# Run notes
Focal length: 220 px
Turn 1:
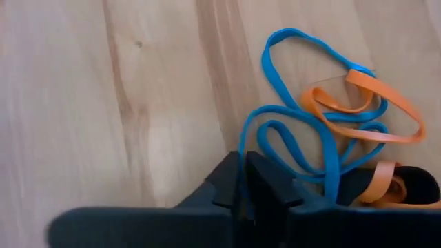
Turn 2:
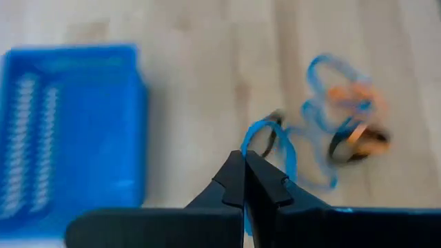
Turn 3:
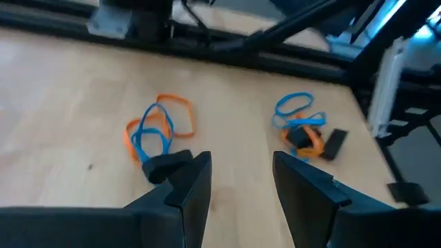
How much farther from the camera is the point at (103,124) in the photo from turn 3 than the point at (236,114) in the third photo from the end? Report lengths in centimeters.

14.4 cm

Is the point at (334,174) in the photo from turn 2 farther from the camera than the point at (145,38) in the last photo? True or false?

false

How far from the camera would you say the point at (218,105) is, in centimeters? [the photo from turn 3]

31.4 cm

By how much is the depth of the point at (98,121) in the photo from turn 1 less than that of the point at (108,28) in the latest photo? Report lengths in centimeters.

21.2 cm

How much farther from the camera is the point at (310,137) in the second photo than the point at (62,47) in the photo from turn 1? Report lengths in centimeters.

11.4 cm

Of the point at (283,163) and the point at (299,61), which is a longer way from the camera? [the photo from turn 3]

the point at (299,61)

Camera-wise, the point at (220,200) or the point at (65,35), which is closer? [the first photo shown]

the point at (220,200)

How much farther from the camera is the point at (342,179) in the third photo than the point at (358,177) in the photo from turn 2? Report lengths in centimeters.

7.2 cm

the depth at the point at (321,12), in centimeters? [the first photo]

12.8 cm

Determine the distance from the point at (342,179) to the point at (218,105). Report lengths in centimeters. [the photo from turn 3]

19.2 cm

